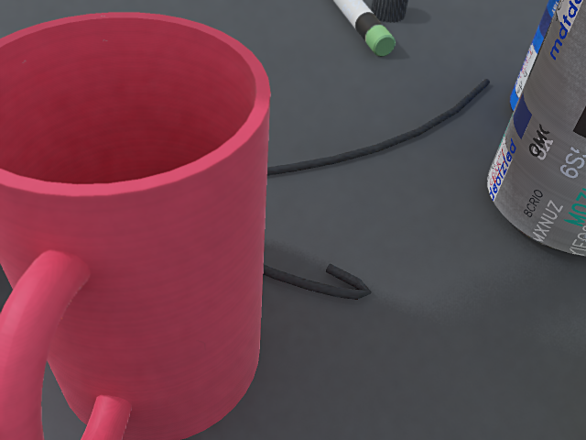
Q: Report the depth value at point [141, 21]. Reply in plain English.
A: From the lens, point [141, 21] is about 14.5 cm away.
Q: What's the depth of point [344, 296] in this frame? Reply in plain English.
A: The camera sees point [344, 296] at a depth of 21.6 cm.
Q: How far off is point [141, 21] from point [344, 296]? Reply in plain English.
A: The straight-line distance between point [344, 296] and point [141, 21] is 12.2 cm.
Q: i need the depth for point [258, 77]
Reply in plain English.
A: From the viewpoint of this photo, point [258, 77] is 12.9 cm away.
